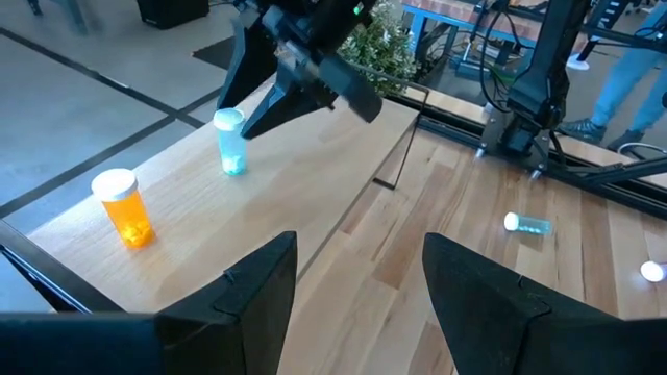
Jaw opening for the green bottle, in centimetres?
About 2.4cm.

Depth estimate for the green bottle, please. [centimetres]
About 30.9cm.

